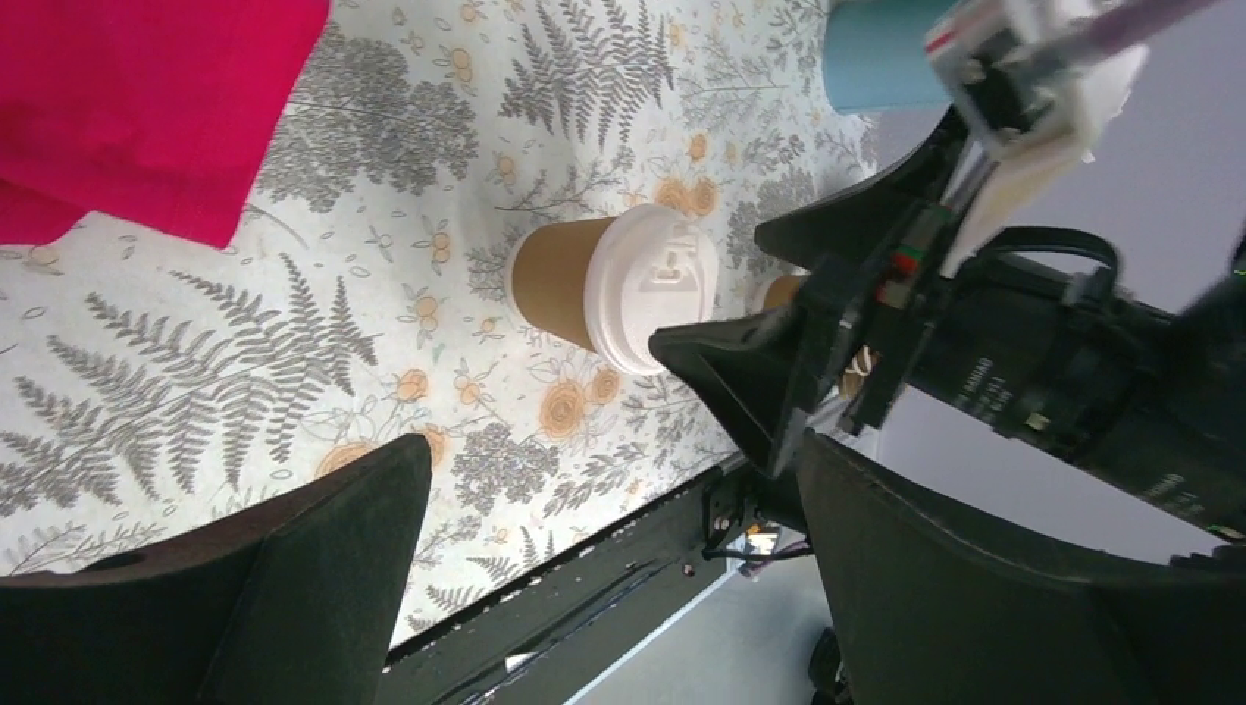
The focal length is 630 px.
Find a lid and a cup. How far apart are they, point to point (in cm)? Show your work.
Lid: pixel (651, 279), depth: about 32.0 cm
Cup: pixel (611, 278), depth: about 30.7 cm
Gap in the image plane: about 2.0 cm
Depth gap = 32.0 - 30.7 = 1.3 cm
Straight-line distance = sqrt(gap in the image plane^2 + depth gap^2) = sqrt(2.0^2 + 1.3^2) = 2.4 cm
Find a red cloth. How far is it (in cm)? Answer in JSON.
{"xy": [144, 81], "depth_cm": 23.1}
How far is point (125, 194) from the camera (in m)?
0.234
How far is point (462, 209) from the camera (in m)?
0.350
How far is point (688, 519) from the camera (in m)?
0.571
